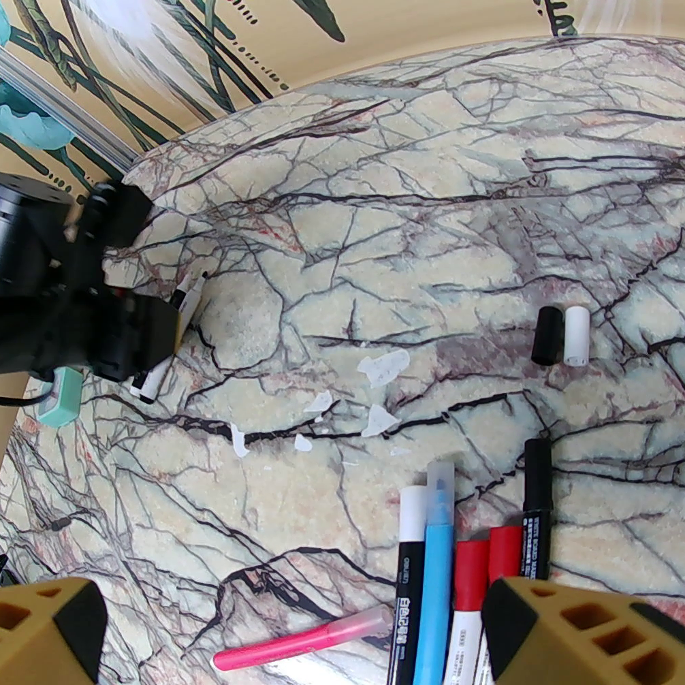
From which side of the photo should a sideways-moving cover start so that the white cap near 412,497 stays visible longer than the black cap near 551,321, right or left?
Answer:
Right.
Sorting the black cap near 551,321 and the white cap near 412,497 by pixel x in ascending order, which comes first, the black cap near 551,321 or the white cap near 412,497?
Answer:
The white cap.
